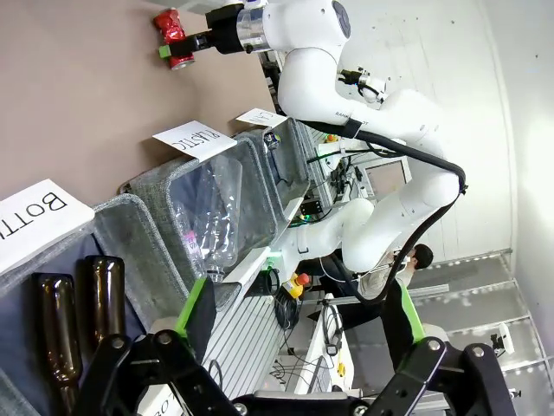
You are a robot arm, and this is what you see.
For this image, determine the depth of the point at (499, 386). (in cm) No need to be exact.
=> 7 cm.
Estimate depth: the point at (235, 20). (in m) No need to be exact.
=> 0.43 m.
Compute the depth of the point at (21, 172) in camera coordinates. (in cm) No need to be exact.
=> 27 cm.
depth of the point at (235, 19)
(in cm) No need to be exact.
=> 43 cm.
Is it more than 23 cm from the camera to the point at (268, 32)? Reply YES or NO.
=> YES.
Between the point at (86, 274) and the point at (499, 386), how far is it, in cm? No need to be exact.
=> 40 cm.
